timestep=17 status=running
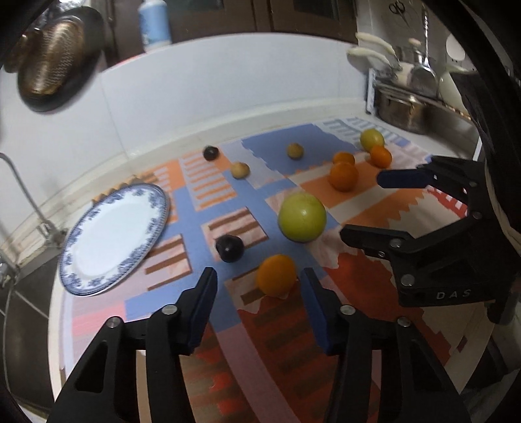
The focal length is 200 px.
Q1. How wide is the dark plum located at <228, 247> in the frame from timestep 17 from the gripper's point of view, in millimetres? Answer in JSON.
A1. {"answer_mm": 25}

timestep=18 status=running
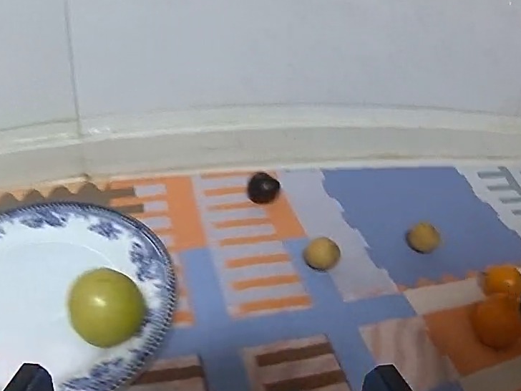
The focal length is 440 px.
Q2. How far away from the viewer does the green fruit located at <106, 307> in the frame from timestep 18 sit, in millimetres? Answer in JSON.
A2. {"answer_mm": 249}

